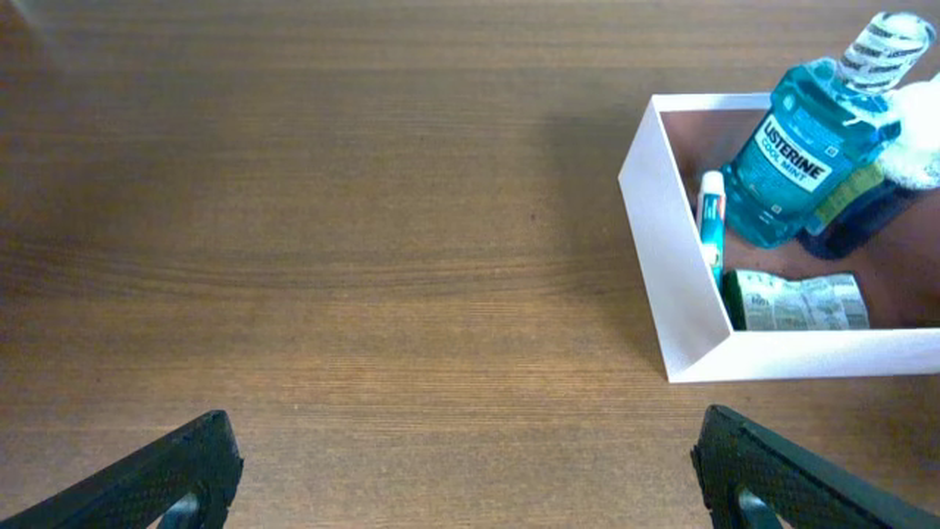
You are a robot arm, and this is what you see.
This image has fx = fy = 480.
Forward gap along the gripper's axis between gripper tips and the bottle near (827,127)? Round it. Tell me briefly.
9 inches ahead.
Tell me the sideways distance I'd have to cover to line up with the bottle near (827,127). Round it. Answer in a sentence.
It comes to 9 inches to the right.
